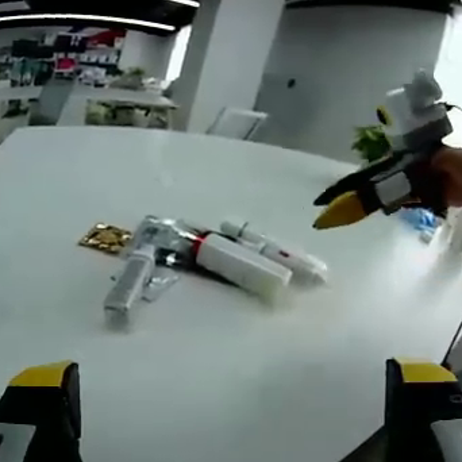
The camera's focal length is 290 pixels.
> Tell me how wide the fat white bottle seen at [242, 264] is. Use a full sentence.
The width across the fat white bottle seen at [242, 264] works out to 4.5 cm.
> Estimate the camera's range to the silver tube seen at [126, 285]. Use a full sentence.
The photo places the silver tube seen at [126, 285] at a depth of 27.2 cm.
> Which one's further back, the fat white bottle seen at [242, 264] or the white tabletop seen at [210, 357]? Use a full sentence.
Of the fat white bottle seen at [242, 264] and the white tabletop seen at [210, 357], the one farther from the camera is the fat white bottle.
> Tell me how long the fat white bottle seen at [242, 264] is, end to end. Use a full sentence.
The maximum extent of the fat white bottle seen at [242, 264] is roughly 12.0 cm.
